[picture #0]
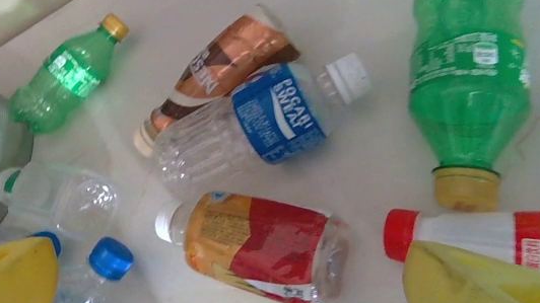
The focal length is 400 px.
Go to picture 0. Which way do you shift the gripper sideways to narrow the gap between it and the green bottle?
right

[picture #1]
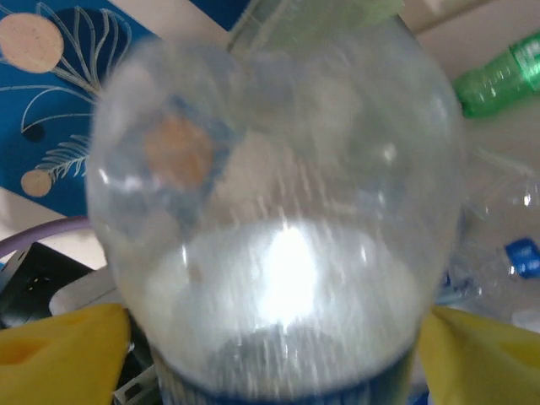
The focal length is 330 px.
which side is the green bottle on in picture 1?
right

